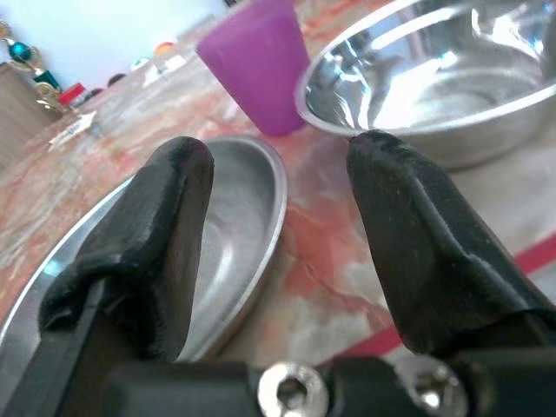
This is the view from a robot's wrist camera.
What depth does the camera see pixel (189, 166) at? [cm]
7.8 centimetres, roughly.
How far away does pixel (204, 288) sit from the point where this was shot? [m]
I'd estimate 0.187 metres.
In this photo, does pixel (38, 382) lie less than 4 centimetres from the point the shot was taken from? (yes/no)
no
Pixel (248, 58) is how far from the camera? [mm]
I'd say 208 millimetres.
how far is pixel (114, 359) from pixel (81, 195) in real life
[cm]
The distance is about 38.6 centimetres.
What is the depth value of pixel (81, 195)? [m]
The depth is 0.399 metres.
